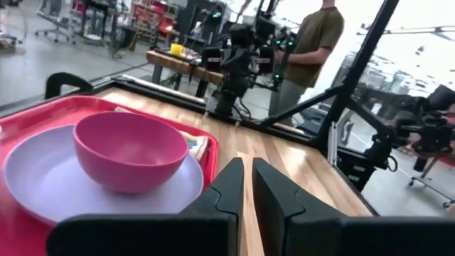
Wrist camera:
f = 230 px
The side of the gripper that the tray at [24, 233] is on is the left.
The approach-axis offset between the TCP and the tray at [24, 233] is 4 inches.
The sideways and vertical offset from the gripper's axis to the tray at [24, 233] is 9 inches left and 5 inches down.
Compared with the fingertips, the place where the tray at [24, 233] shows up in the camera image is lower.
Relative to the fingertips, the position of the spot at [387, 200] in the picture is lower.
